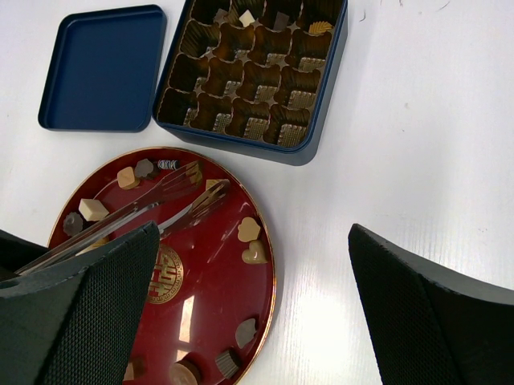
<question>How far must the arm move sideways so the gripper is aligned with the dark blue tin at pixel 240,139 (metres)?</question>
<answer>Left by 0.016m.</answer>
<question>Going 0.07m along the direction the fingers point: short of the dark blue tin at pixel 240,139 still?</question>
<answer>Yep.</answer>
